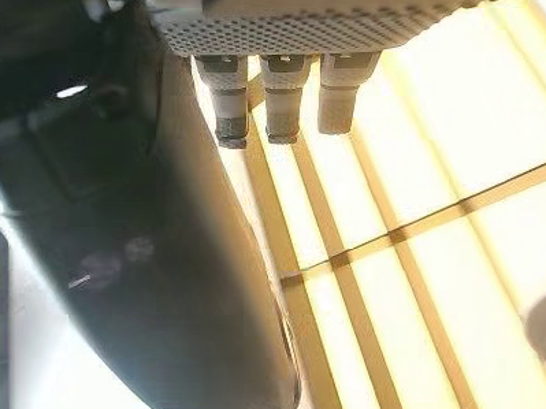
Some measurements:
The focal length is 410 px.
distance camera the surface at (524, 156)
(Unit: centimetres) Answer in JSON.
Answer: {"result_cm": 84.7}
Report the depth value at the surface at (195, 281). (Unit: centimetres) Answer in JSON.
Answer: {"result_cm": 7.1}
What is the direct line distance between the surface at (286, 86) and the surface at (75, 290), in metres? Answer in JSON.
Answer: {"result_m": 0.102}
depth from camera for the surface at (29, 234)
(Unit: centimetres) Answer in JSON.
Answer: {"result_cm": 6.3}
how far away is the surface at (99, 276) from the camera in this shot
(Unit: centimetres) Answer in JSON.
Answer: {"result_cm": 6.8}
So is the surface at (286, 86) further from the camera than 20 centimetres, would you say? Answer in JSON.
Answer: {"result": false}
